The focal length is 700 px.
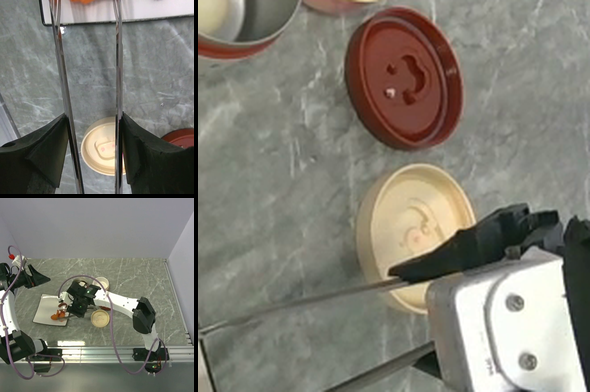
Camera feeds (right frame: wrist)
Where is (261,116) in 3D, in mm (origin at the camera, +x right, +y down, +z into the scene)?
(-92, -56, 482)

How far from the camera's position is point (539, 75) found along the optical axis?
718 mm

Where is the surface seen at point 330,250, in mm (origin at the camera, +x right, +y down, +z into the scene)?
(-46, 39, 510)

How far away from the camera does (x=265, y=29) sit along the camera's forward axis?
1.432ft

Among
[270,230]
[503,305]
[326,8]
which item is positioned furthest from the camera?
[326,8]

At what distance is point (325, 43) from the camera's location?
0.528m

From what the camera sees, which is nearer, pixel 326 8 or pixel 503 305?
pixel 503 305

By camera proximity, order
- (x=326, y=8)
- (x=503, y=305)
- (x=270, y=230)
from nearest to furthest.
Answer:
(x=503, y=305) < (x=270, y=230) < (x=326, y=8)

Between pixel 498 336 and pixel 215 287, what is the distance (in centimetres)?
25.6

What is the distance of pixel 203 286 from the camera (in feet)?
1.443

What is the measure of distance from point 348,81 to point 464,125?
0.450 feet

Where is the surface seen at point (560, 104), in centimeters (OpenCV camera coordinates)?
(17.7, -9.8, 73.7)

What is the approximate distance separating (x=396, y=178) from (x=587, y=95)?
12.96 inches

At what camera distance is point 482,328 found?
237 mm

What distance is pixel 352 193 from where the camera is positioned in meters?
0.529

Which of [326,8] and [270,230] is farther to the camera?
[326,8]

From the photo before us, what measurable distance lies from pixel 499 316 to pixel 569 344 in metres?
0.027

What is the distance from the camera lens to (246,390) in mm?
451

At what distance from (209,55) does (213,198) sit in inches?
4.06

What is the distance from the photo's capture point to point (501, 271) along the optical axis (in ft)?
0.800

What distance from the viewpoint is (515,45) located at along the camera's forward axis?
0.695 meters

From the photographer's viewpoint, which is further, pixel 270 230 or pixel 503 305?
pixel 270 230

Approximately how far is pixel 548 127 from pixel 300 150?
1.029 ft
